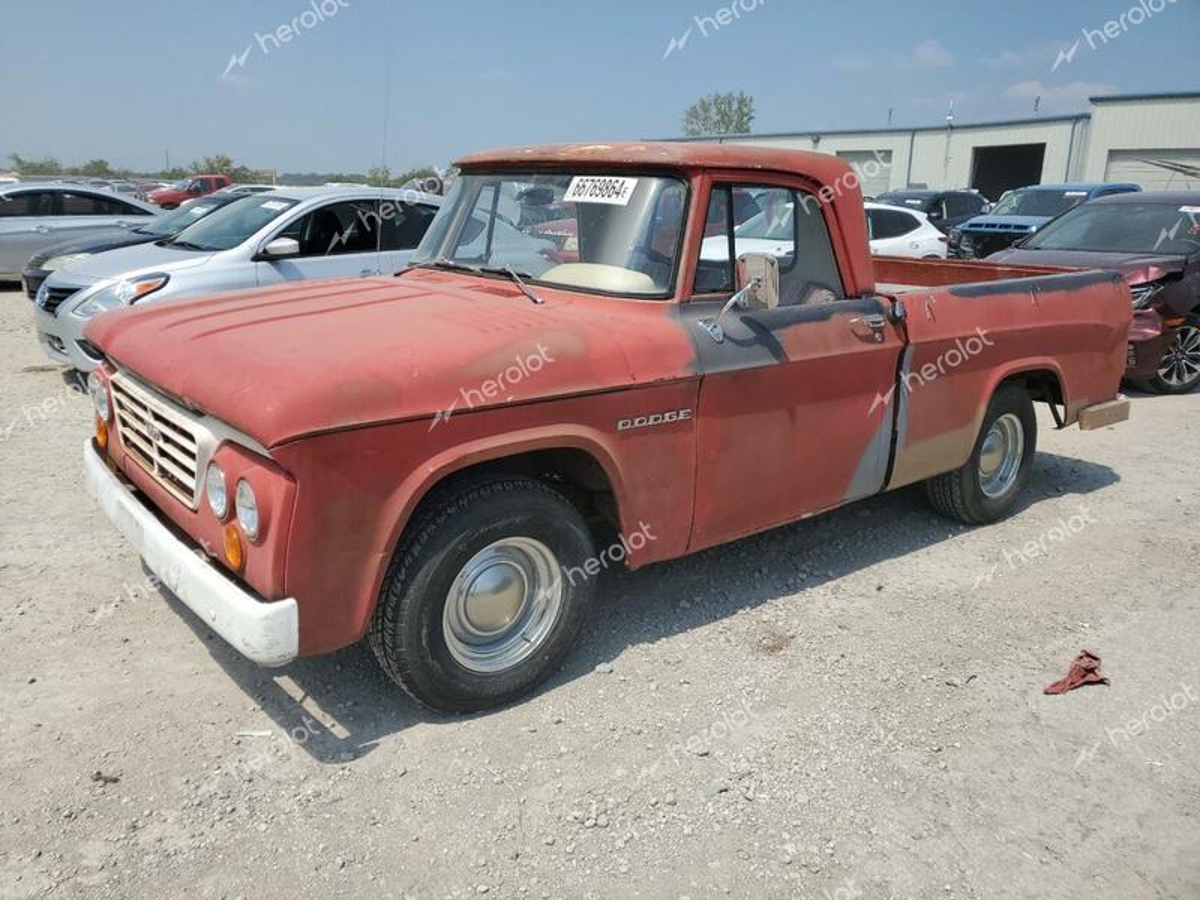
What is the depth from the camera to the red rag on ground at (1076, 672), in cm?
368.2
